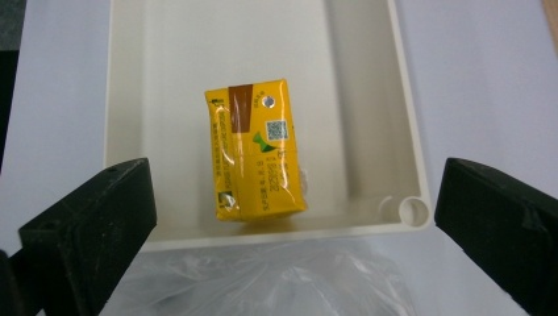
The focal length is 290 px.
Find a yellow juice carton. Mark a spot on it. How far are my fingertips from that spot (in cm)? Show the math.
Where the fingertips would meet: pixel (301, 174), depth ≈ 11.2 cm
Yellow juice carton: pixel (257, 174), depth ≈ 12.5 cm
Ahead = object depth − fingertip depth = 12.5 − 11.2 = 1.3 cm
Right of the fingertips ≈ -1.8 cm
Down from the fingertips ≈ 0.1 cm
Distance = √(ahead² + right² + down²) = √(1.3² + (-1.8)² + 0.1²) = 2.2 cm
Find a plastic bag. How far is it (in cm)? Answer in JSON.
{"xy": [312, 277], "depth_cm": 19.3}
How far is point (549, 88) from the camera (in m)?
0.261
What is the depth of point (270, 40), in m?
0.265
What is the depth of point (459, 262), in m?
0.226
